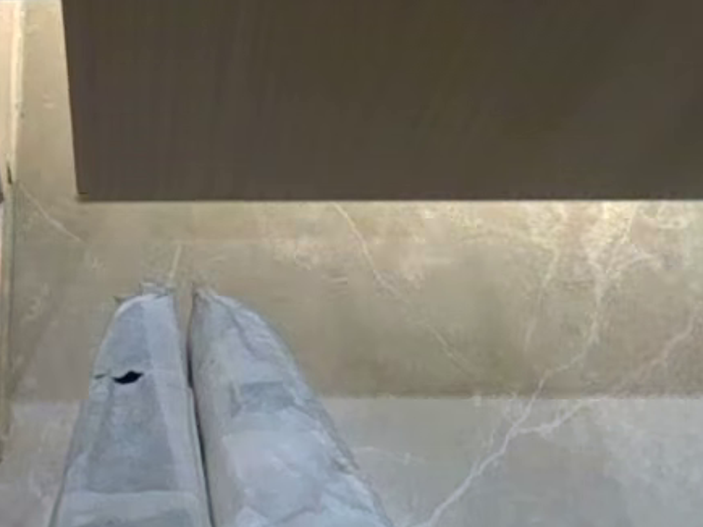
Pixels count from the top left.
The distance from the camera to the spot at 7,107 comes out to 29.8 in.
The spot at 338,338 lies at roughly 31.5 in from the camera.
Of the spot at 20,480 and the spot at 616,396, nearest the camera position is the spot at 20,480.
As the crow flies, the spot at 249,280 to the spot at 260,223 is 2.1 in.
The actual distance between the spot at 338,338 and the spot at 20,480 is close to 10.3 in.
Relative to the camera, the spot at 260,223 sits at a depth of 32.9 in.
